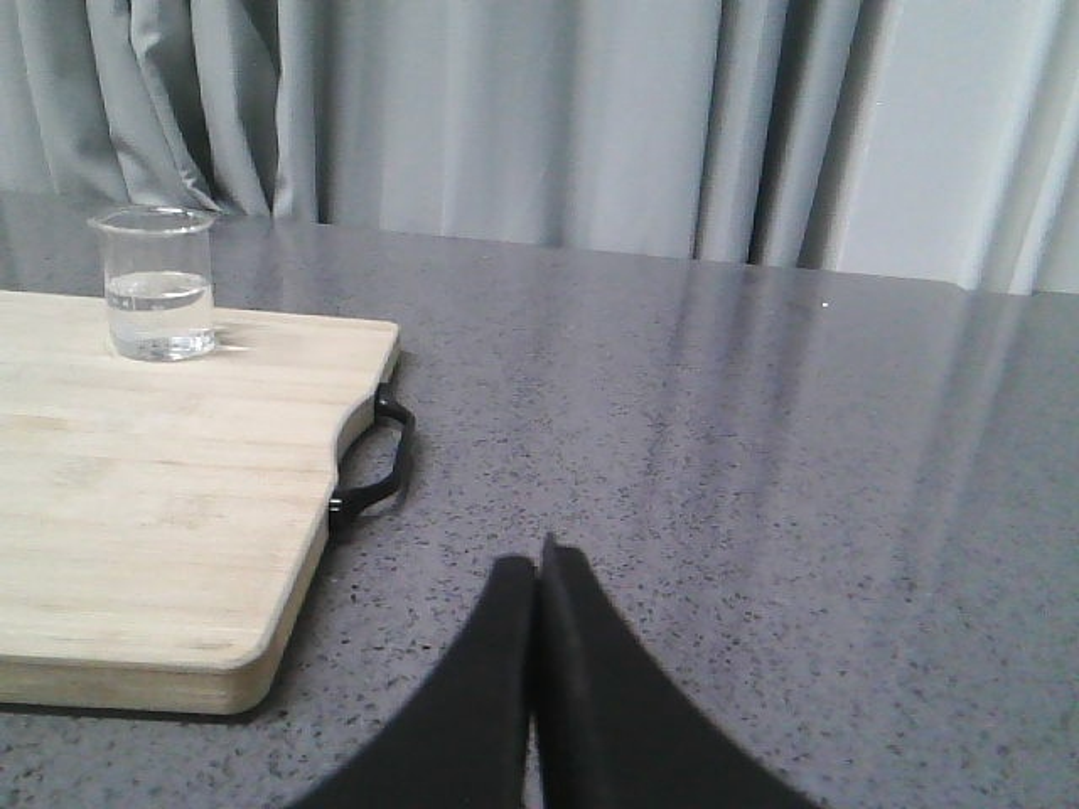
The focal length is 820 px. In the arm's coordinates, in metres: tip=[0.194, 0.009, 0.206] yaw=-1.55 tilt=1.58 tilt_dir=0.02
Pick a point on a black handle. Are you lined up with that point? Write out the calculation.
Black handle: at (349, 501)
Spot straight below the gripper: below the picture
Error right in the picture ≈ -0.064 m
Error up in the picture ≈ 0.157 m
Picture right, in the arm's axes = (cos(yaw), sin(yaw)) = (cos(-1.55), sin(-1.55)) = (0.021, -1.000)
Picture up, in the arm's axes = (-sin(yaw), cos(yaw)) = (1.000, 0.021)
Move = error right × picture right + error up × picture up = -0.064 × (0.021, -1.000) + 0.157 × (1.000, 0.021) = (0.156, 0.067) m
Goal = tip + move = (0.194, 0.009) + (0.156, 0.067) = (0.350, 0.076) m
Distance to move = √(0.156² + 0.067²) = 0.170 m
Lined up (within 0.02 m)? 0.170 ≥ 0.02, so no
